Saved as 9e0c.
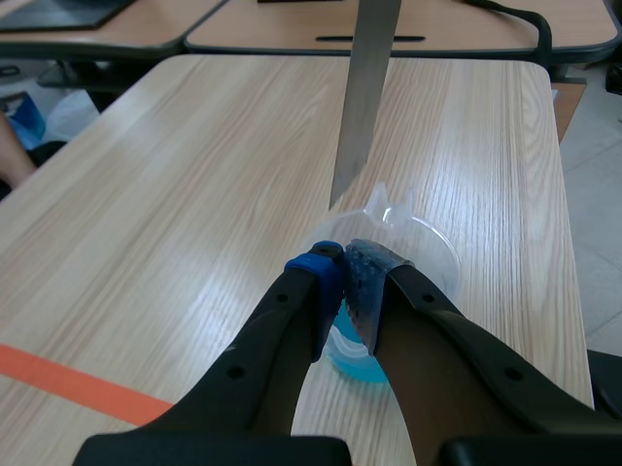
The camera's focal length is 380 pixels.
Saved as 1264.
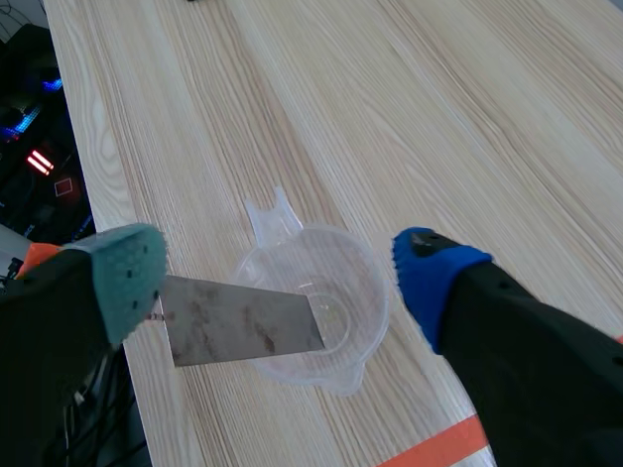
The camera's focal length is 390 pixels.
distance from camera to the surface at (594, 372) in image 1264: 6.1 cm.
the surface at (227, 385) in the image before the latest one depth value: 6.5 cm.
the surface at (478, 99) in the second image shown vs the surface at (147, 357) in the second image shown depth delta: 8.3 cm.
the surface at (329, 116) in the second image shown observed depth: 38.2 cm.
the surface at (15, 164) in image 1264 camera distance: 71.5 cm.
